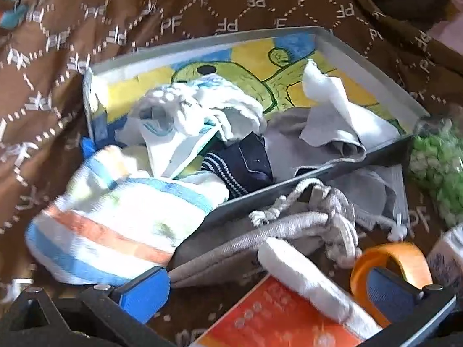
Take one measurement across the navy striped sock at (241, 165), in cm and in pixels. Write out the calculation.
True size ≈ 4.7 cm
Endpoints: (213, 173), (268, 158)
Size in pixels = √((268 − 213)² + (173 − 158)²) = 57 px
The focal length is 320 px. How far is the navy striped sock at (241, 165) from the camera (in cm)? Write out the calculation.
Distance from the camera = focal length × true size / size in pixels = 320 × 4.7 / 57 = 26.4 cm
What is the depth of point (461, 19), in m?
0.388
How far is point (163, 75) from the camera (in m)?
0.361
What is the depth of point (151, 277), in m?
0.123
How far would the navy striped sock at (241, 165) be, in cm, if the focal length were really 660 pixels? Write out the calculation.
Distance from the camera = focal length × true size / size in pixels = 660 × 4.7 / 57 = 54.4 cm
